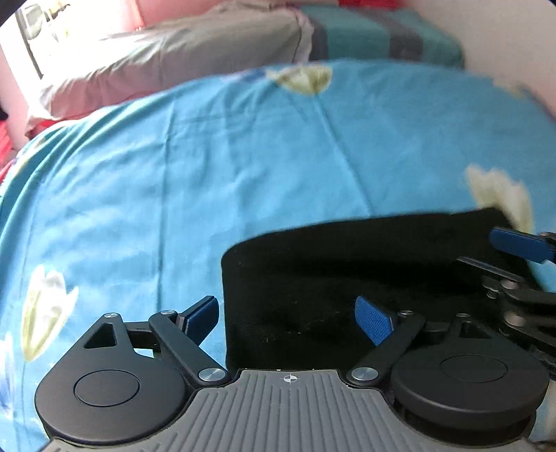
- Point 217,384 — depth, in cm? Number only.
= 6.2
- Point 133,327 is how far from the camera, in cm? Number only.
= 8.7
- Quick one: depth of point 244,318, in cm? Number only.
= 15.8
- What's the distance from my viewpoint to point 349,324, in cm? Number only.
= 15.5
- What is the distance between the camera and point 108,281, in cm? Number only.
= 22.7
- camera to point 280,315 distance pls
Answer in cm. Number only.
= 15.7
- Where along the depth axis is point 490,244, counting from the camera, in cm? Number only.
= 16.8
